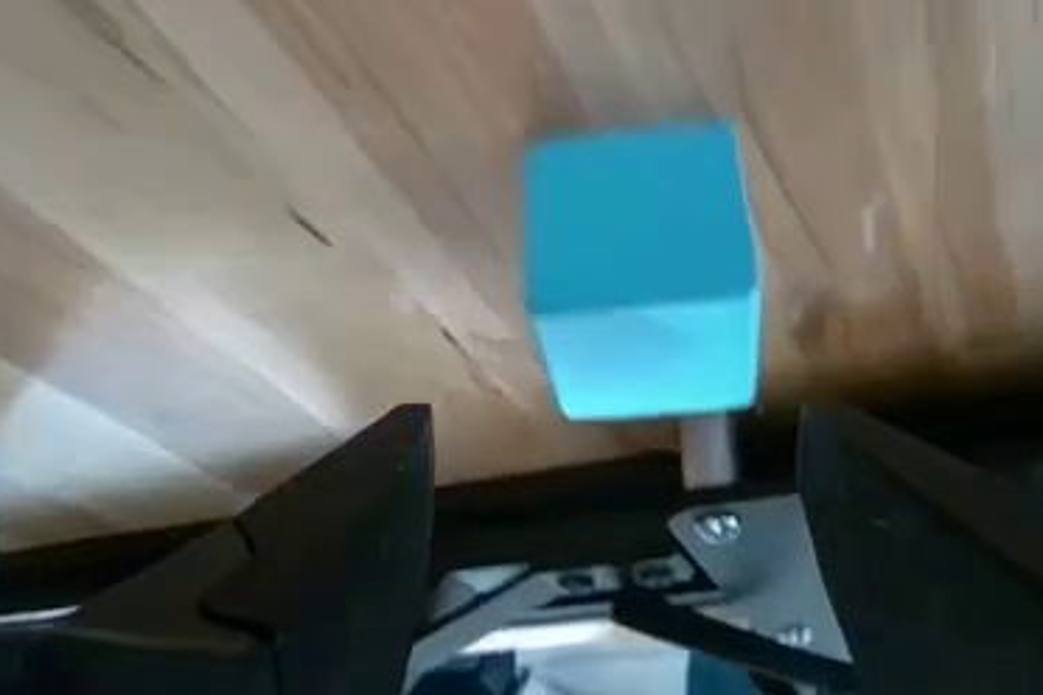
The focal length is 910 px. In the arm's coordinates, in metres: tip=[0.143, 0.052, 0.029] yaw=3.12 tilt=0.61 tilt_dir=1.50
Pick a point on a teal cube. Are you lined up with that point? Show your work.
Teal cube: pixel (637, 273)
Where the gripper would land if lowered straight down: (629, 353)
Error right in the picture ~ 0.001 m
Error up in the picture ~ 0.009 m
Picture right, in the arm's axes = (cos(yaw), sin(yaw)) = (cos(3.12), sin(3.12)) = (-1.000, 0.022)
Picture up, in the arm's axes = (-sin(yaw), cos(yaw)) = (-0.022, -1.000)
Move = error right * picture right + error up * picture up = 0.001 * (-1.000, 0.022) + 0.009 * (-0.022, -1.000) = (-0.001, -0.009) m
Goal = tip + move = (0.143, 0.052) + (-0.001, -0.009) = (0.142, 0.043) m
Distance to move = sqrt((-0.001)**2 + (-0.009)**2) = 0.009 m
Lined up (within 0.02 m)? 0.009 < 0.02, so yes
